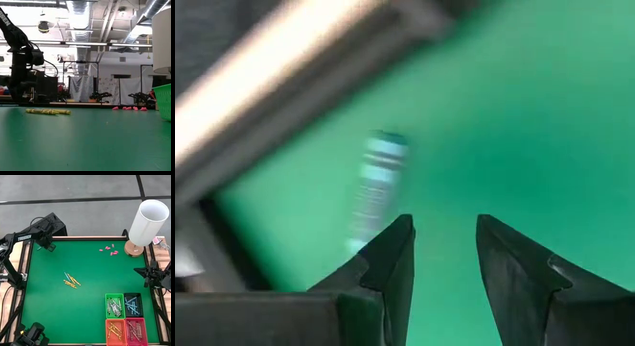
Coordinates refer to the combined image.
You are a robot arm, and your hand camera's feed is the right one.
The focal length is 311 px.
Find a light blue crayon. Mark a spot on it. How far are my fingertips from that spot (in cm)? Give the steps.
Where the fingertips would meet: at (445, 230), depth ~ 11.0 cm
Light blue crayon: at (379, 183), depth ~ 14.5 cm
Ahead = object depth - fingertip depth = 14.5 - 11.0 = 3.5 cm
Right of the fingertips ~ -2.7 cm
Down from the fingertips ~ -1.6 cm
Distance = sqrt(ahead**2 + right**2 + down**2) = sqrt(3.5**2 + (-2.7)**2 + (-1.6)**2) = 4.7 cm
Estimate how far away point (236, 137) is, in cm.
14.4
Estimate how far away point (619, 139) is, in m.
0.117
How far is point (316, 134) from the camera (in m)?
0.147
